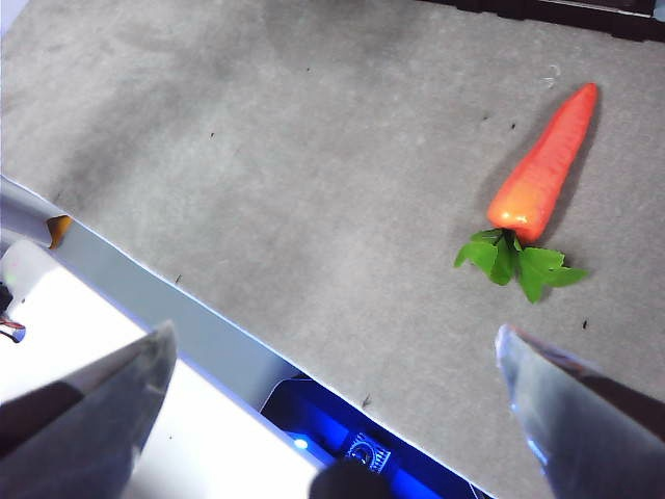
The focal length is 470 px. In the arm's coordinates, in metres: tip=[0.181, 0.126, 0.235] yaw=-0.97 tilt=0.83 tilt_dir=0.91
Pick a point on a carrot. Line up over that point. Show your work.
Carrot: pixel (547, 167)
Spot straight below the gripper: (438, 408)
Offset right in the image ≈ 0.092 m
Offset up in the image ≈ 0.157 m
Image right, in the arm's axes = (cos(yaw), sin(yaw)) = (cos(-0.97), sin(-0.97)) = (0.565, -0.825)
Image up, in the arm's axes = (-sin(yaw), cos(yaw)) = (0.825, 0.565)
Move = offset right × image right + offset up × image up = 0.092 × (0.565, -0.825) + 0.157 × (0.825, 0.565) = (0.182, 0.013) m
New position = tip + move = (0.181, 0.126) + (0.182, 0.013) = (0.363, 0.139) m
Length of the move = √(0.182² + 0.013²) = 0.182 m
Lined up before moving (within 0.02 m)? 0.182 ≥ 0.02, so no
